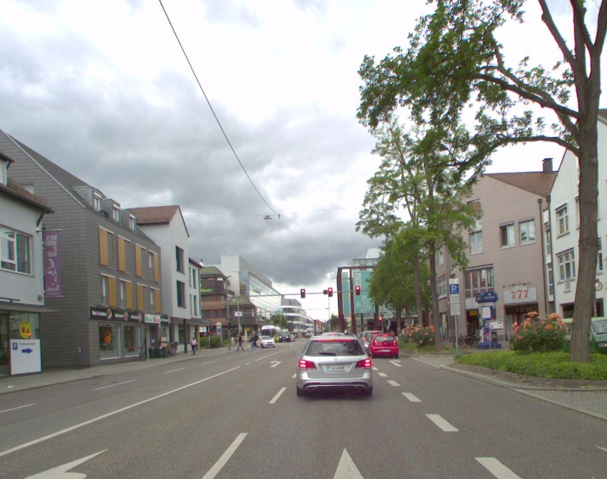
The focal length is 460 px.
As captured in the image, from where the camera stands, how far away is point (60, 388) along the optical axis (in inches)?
599

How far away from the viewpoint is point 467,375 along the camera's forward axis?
1489 centimetres

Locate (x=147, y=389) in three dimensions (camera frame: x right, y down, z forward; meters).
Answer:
(-4.58, 4.33, 13.17)

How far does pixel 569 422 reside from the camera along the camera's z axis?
270 inches

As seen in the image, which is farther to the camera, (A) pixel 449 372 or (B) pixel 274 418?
(A) pixel 449 372

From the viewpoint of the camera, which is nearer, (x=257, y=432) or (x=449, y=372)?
(x=257, y=432)

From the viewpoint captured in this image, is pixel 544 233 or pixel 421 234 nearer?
pixel 421 234

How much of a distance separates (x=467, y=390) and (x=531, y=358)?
3235mm

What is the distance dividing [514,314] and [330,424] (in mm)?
41385

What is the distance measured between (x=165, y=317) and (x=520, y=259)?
102ft

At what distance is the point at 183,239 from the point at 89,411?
36965mm

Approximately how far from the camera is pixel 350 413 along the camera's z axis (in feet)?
26.6

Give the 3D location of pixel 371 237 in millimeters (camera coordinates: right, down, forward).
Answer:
(5348, -34, 36463)

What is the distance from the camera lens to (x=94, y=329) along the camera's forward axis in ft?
87.9

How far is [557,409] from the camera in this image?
26.7 ft

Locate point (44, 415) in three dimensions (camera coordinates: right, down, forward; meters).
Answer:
(-5.14, 3.44, 8.89)

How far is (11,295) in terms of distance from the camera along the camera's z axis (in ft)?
67.9

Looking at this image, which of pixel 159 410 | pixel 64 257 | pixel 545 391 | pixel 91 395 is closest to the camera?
pixel 159 410

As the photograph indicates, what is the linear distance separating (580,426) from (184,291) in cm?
4124

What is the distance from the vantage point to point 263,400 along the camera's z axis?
9941 mm

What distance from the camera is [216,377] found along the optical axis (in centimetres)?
1598

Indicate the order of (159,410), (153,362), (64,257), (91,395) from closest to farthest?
1. (159,410)
2. (91,395)
3. (64,257)
4. (153,362)

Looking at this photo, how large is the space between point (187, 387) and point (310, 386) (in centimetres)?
468
